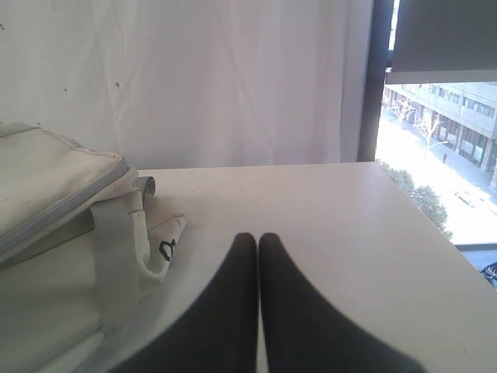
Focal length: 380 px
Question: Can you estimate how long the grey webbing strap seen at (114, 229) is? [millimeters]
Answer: 129mm.

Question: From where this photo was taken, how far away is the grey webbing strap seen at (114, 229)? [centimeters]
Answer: 40.2cm.

